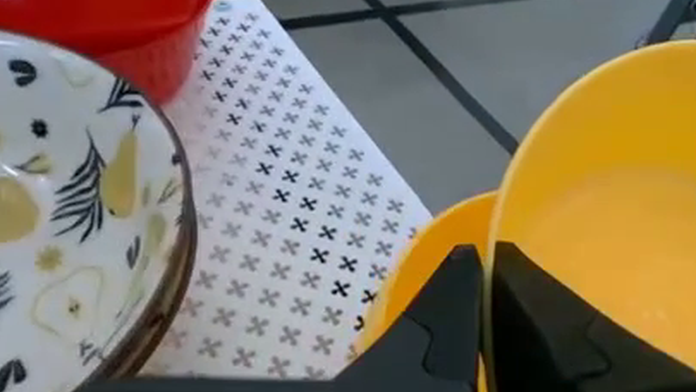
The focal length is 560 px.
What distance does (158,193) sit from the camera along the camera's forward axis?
154mm

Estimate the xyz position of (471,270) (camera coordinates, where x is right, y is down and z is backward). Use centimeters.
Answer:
(2.0, 1.2, -9.0)

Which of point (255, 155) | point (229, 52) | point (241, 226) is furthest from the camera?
point (229, 52)

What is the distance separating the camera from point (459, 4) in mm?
2299

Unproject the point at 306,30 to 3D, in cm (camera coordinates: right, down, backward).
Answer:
(-14.1, -59.2, -199.6)

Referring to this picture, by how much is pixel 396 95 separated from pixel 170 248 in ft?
5.659

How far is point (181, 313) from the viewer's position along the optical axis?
191mm

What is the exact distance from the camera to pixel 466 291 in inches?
3.22

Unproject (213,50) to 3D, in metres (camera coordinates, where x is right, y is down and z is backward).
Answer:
(-0.064, -0.071, -0.278)

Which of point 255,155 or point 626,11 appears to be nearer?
point 255,155

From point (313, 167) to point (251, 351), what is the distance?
85 mm

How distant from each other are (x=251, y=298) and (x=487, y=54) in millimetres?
2039

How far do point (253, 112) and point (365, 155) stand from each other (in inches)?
2.11

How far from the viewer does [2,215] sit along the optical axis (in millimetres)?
171

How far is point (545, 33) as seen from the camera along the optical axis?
2.252m

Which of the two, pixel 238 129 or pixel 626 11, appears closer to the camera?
pixel 238 129

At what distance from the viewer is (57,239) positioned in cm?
17.4

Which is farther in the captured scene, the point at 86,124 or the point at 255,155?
the point at 255,155

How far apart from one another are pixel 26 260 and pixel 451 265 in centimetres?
13.5

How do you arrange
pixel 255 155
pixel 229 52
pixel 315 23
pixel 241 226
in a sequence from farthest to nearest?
1. pixel 315 23
2. pixel 229 52
3. pixel 255 155
4. pixel 241 226

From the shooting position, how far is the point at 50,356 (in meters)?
0.163

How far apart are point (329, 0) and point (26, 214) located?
83.18 inches

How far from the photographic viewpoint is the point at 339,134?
257 millimetres
